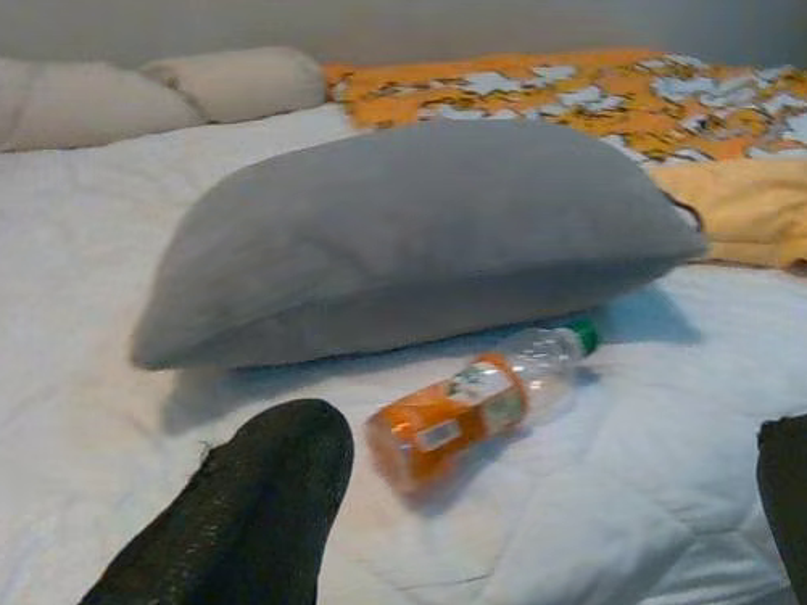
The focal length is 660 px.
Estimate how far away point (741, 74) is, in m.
1.19
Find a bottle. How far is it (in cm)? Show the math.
Position in the image: (417, 435)
Opposite edges: (467, 366), (506, 431)
Span in the image = sqrt((506 - 467)^2 + (431 - 366)^2) = 76 px
Physical span: about 4.6 cm
Depth = focal length * physical span / span in the image = 660 * 4.6 / 76 = 39.9 cm
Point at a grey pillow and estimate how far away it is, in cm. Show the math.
Position in the image: (424, 232)
Opposite edges: (153, 287), (655, 186)
Span in the image = sqrt((655 - 153)^2 + (287 - 186)^2) = 512 px
Physical span: about 35.8 cm
Depth = focal length * physical span / span in the image = 660 * 35.8 / 512 = 46.1 cm
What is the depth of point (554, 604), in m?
0.38
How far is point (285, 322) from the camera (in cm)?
43.3
